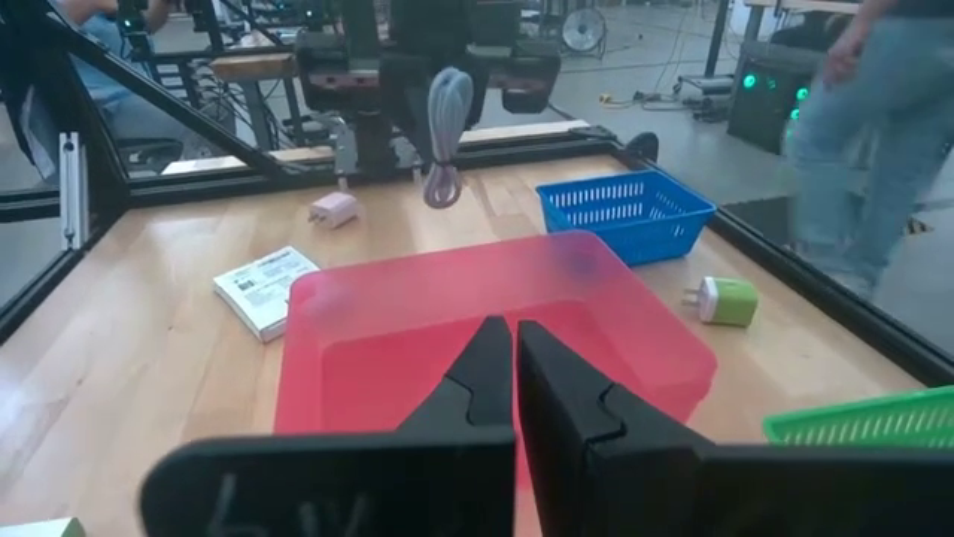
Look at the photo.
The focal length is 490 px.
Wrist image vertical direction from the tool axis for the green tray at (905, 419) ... down
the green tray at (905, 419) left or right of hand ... right
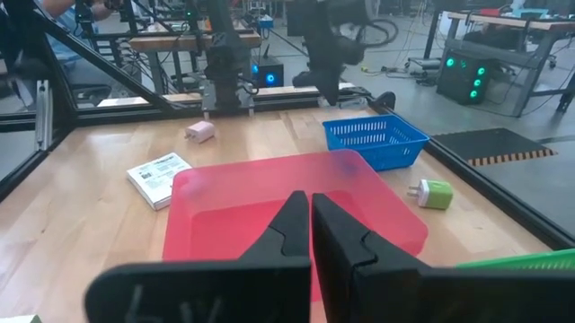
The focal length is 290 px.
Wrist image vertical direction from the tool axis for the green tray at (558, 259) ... down
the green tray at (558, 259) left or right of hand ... right
